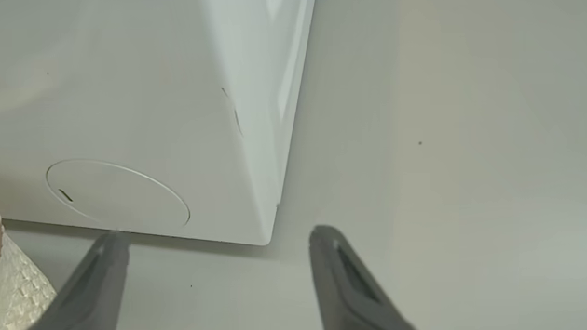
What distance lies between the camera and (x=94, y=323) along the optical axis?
7.7 cm

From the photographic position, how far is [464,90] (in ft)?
1.54

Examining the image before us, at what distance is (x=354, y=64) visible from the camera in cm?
50.0

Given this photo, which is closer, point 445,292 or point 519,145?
point 445,292

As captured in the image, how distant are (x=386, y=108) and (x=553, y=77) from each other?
15.6 cm

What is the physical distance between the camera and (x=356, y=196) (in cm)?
40.8

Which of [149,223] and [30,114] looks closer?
[30,114]

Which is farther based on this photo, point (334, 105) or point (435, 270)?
point (334, 105)

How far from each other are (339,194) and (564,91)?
23.1cm

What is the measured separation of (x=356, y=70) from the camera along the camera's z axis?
0.50 meters

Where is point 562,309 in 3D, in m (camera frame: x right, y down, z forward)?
(0.186, 0.101, 0.350)

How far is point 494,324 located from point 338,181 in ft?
0.52

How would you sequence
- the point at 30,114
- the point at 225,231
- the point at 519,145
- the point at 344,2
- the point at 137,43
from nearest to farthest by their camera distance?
the point at 137,43, the point at 30,114, the point at 225,231, the point at 519,145, the point at 344,2

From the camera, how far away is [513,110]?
45.4 cm

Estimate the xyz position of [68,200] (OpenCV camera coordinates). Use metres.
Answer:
(-0.169, 0.026, 0.327)

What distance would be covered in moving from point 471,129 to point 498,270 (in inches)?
5.29

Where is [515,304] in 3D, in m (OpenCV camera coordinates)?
(0.156, 0.100, 0.352)

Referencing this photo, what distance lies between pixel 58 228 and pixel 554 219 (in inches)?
16.27

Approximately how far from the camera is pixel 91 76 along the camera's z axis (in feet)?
0.69

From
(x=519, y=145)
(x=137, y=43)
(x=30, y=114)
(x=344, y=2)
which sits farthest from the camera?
(x=344, y=2)

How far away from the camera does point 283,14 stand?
30.0 cm

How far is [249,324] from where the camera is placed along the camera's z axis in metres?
0.35

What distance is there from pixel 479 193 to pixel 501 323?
10.7 centimetres
